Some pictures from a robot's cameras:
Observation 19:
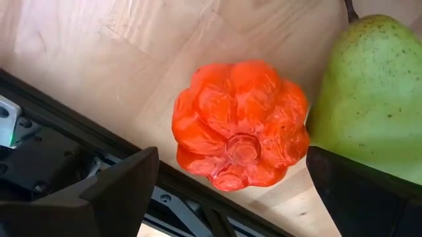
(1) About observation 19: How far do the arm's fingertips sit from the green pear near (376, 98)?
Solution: 0.070m
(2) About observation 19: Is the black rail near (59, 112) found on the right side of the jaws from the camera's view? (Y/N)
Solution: N
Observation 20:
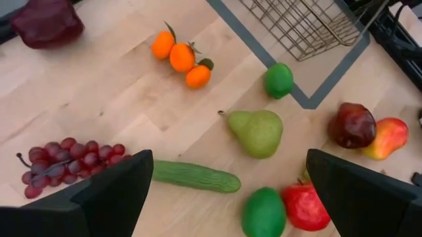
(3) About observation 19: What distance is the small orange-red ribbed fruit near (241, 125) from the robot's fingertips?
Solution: 0.023m
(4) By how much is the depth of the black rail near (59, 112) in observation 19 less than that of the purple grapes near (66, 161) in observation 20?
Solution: 0.109m
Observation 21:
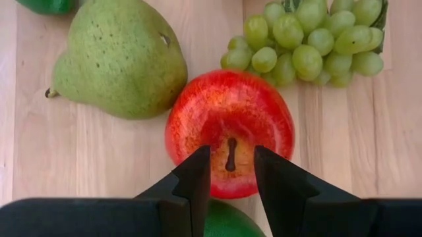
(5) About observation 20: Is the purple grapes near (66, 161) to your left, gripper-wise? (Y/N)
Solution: Y
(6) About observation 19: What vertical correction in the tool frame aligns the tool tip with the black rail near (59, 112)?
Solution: up 0.006m
